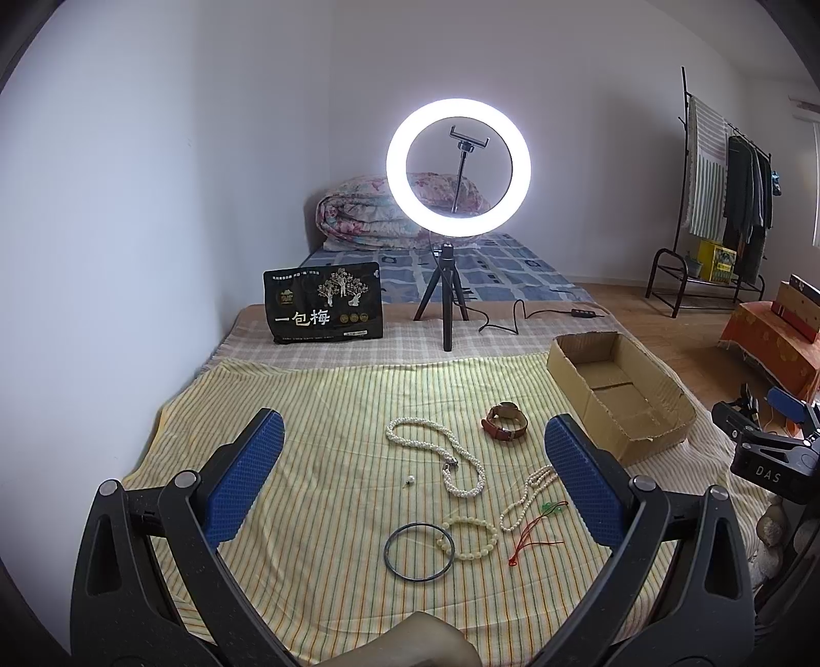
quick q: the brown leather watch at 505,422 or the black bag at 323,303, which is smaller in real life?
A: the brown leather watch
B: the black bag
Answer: A: the brown leather watch
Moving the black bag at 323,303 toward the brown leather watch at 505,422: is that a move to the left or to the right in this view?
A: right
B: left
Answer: A: right
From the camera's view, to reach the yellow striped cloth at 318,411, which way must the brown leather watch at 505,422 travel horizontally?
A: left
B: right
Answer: A: left
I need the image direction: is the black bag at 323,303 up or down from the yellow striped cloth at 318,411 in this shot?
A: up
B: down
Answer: A: up
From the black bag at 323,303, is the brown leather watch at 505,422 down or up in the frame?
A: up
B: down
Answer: B: down
